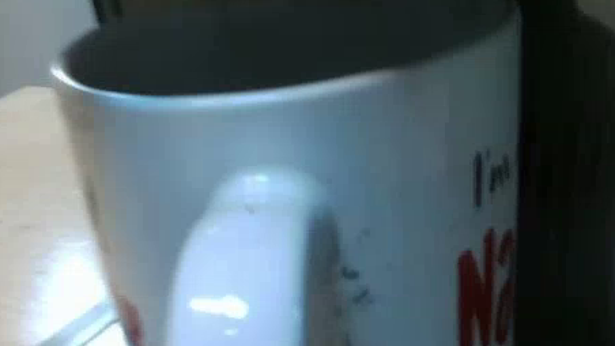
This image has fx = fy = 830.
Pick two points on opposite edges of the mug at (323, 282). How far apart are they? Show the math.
Real span ~ 7.1 cm
Edge pixels: (117, 303), (512, 264)
Apparent span = sqrt((512 - 117)**2 + (303 - 264)**2) = 397 px
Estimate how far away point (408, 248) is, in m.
0.128
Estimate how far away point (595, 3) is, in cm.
16.1
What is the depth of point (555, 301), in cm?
20.2
